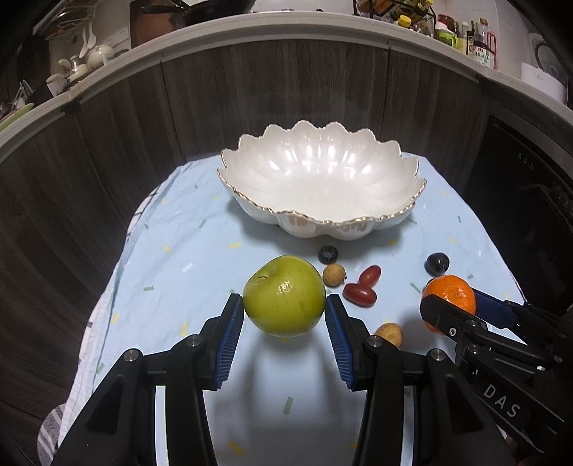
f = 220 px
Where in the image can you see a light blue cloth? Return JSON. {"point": [186, 251]}
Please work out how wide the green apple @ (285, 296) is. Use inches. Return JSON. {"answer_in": 1.8}
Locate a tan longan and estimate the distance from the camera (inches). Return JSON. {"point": [334, 275], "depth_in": 8.2}
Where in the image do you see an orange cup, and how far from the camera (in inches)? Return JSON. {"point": null, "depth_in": null}
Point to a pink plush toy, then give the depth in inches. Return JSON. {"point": null, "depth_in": null}
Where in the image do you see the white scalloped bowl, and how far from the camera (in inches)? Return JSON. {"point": [322, 222], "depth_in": 7.8}
